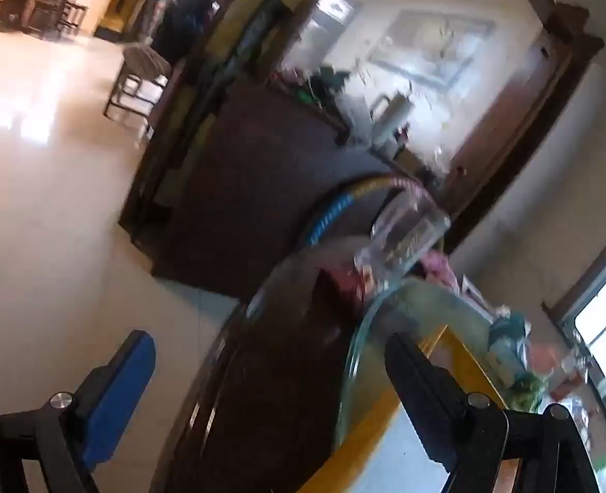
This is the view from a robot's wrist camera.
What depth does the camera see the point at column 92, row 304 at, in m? 0.811 m
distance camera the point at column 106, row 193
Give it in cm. 119.1 cm
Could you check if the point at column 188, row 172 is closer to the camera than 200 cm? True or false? true
